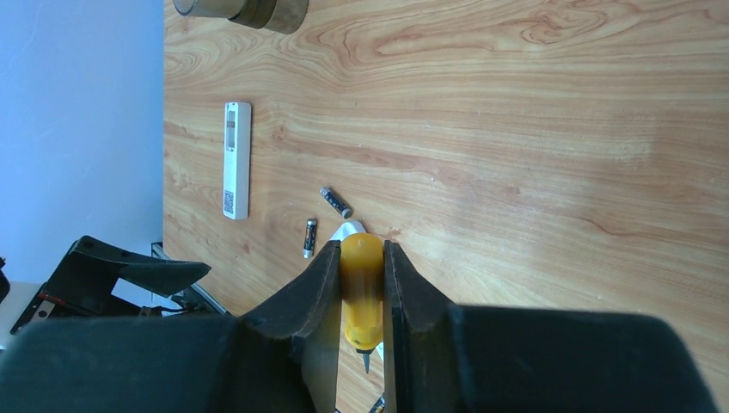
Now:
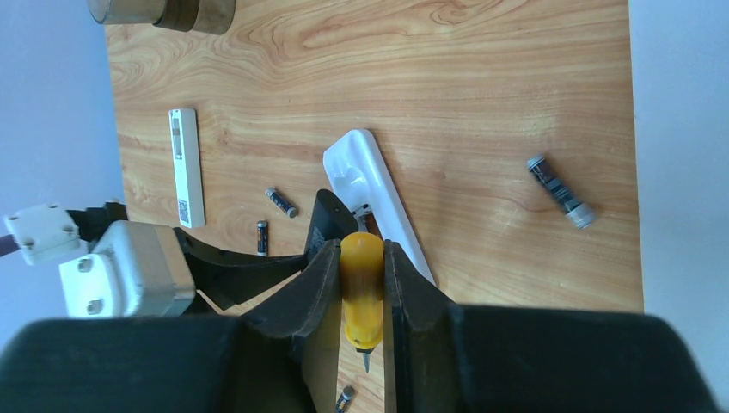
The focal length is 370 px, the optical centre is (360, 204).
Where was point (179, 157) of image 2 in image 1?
[230, 148]
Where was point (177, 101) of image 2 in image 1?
[233, 94]
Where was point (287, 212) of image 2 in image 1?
[342, 213]
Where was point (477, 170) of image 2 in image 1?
[556, 189]
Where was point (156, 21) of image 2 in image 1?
[232, 17]
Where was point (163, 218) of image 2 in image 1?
[203, 207]
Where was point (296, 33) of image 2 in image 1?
[371, 38]
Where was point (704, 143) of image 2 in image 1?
out of view
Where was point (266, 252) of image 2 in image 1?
[311, 250]
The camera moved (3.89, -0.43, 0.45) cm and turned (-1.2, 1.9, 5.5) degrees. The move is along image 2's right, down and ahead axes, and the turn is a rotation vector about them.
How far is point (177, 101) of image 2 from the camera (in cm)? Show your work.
Match in image 1: (233, 94)
Lens distortion: small
With the camera's turn undone = (233, 94) rotated by (1.2, -1.9, -5.5) degrees = (208, 98)
Parallax in x = 208 - 177 = 31 px
Pixels from centre = 208 - 360 = -152 px
Depth = (focal length * move right - pixels from centre * move ahead) / parallax = (370 * 3.89 - (-152) * 0.45) / 31 = (1439.3 - (-68.4)) / 31 = 1507.7 / 31 = 48.6 cm
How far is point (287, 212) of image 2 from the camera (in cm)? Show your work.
Match in image 1: (342, 213)
Lens distortion: small
With the camera's turn undone = (342, 213) rotated by (1.2, -1.9, -5.5) degrees = (330, 208)
Parallax in x = 330 - 287 = 43 px
Pixels from centre = 330 - 360 = -30 px
Depth = (focal length * move right - pixels from centre * move ahead) / parallax = (370 * 3.89 - (-30) * 0.45) / 43 = (1439.3 - (-13.5)) / 43 = 1452.8 / 43 = 33.8 cm
